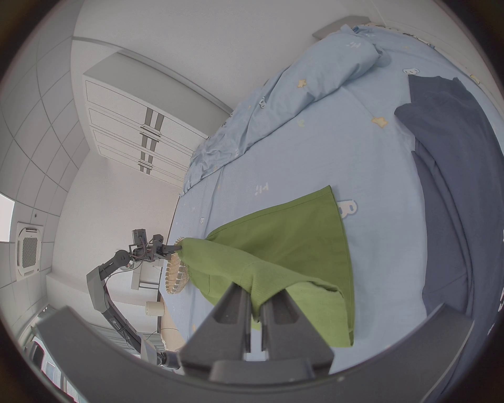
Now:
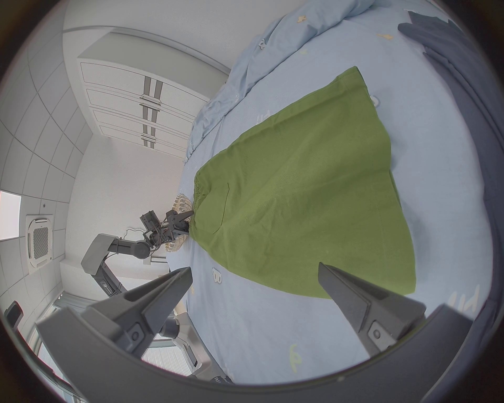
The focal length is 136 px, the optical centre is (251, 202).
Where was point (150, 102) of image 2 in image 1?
[150, 132]
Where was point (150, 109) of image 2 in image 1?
[149, 138]
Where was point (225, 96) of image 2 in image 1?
[225, 148]
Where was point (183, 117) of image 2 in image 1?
[182, 150]
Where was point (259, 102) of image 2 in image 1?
[258, 168]
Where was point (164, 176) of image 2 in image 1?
[158, 202]
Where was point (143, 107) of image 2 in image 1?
[143, 136]
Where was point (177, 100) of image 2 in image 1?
[177, 134]
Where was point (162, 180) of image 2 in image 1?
[156, 206]
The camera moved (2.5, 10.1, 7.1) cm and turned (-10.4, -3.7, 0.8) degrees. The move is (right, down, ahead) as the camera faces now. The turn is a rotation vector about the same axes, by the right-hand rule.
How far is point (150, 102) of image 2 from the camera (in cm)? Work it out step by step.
Match in image 1: (150, 132)
Lens distortion: too large to triangulate
Estimated depth ≈ 100.5 cm
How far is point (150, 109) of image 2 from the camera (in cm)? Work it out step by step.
Match in image 1: (149, 138)
Lens distortion: too large to triangulate
Estimated depth ≈ 109.5 cm
